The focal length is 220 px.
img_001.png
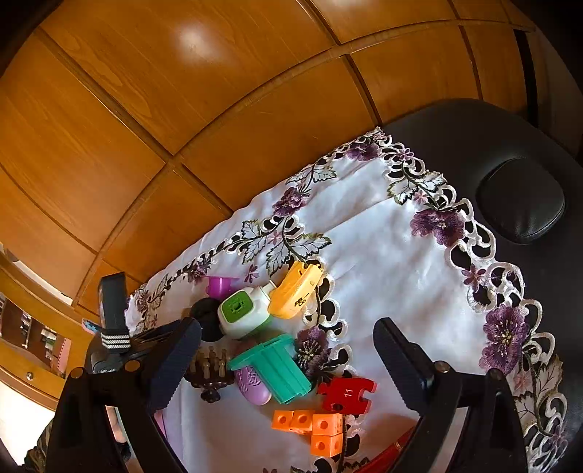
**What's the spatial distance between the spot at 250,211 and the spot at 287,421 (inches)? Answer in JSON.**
{"estimate_in": 13.2}

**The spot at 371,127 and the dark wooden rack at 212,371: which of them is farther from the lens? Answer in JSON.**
{"estimate": "spot at 371,127"}

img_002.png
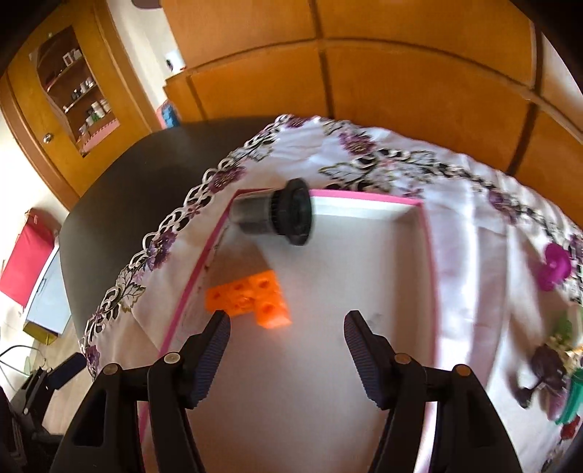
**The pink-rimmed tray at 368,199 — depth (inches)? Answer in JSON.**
{"estimate_in": 7.6}

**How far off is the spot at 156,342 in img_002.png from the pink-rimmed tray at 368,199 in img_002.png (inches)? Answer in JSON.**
{"estimate_in": 9.7}

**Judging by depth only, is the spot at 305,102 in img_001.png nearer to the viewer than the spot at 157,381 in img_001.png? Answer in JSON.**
{"estimate": false}

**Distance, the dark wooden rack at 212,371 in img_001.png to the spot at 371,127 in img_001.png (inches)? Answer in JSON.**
{"estimate_in": 19.7}

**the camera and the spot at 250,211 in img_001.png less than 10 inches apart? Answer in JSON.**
{"estimate": false}

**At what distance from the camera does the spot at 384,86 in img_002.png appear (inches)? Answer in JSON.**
{"estimate_in": 10.8}

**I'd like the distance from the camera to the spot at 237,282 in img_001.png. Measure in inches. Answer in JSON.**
{"estimate_in": 12.5}

